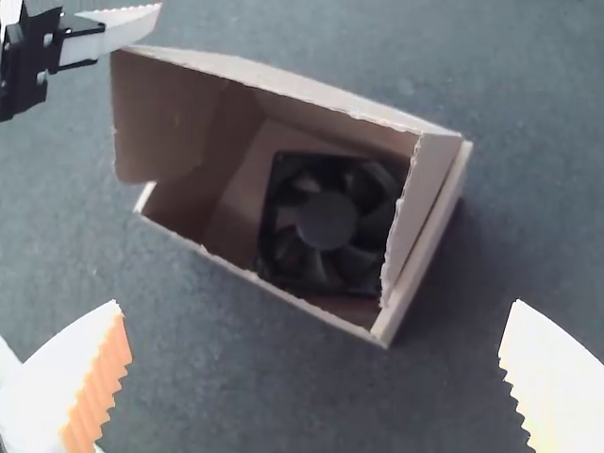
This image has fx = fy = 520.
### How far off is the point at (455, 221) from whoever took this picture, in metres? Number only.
0.366

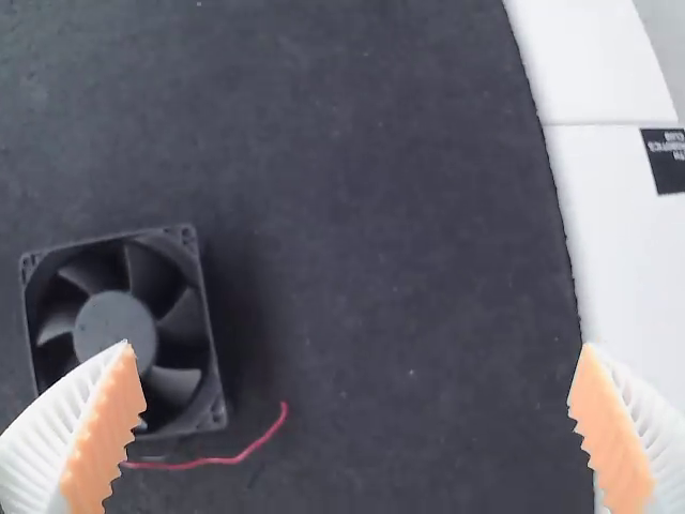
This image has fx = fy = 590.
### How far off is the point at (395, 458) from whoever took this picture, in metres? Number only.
0.278

